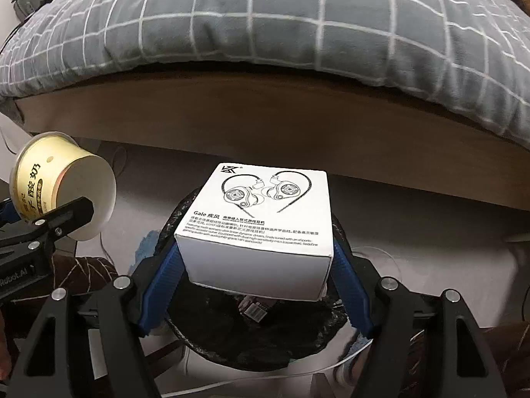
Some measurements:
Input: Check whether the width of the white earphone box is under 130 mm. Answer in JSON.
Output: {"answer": true}
